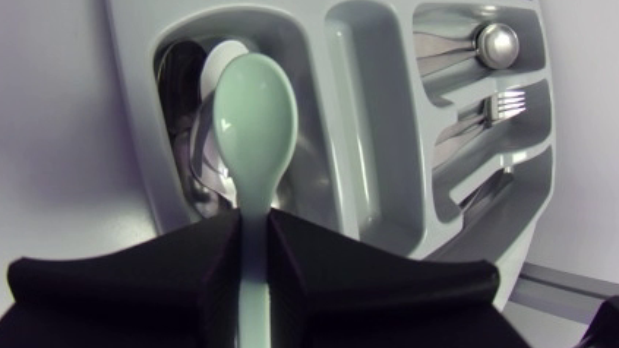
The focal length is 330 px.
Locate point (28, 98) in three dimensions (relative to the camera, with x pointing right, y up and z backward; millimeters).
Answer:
(-111, 26, -95)

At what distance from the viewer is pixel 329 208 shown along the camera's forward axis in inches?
5.49

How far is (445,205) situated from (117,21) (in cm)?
19.0

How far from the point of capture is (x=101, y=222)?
0.395ft

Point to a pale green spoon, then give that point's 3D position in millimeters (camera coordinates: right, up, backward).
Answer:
(250, 123), at (-16, 14, -92)

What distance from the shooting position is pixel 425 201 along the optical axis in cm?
16.3

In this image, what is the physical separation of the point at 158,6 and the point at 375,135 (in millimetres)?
121

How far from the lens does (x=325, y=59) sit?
0.399 feet

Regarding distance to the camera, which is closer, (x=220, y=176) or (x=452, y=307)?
(x=452, y=307)

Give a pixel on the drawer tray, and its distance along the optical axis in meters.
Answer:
(133, 73), 0.091 meters

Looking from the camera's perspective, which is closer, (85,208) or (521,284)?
(85,208)

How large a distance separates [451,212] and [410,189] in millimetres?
42

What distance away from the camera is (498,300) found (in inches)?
15.57

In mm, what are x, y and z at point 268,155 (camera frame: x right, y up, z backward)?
(-12, 5, -94)

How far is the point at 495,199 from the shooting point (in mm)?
299

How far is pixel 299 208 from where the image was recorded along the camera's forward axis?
0.153m

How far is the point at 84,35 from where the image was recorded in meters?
0.104

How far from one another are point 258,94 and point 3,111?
0.106 metres

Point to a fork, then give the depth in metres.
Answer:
(507,106), 0.275 metres
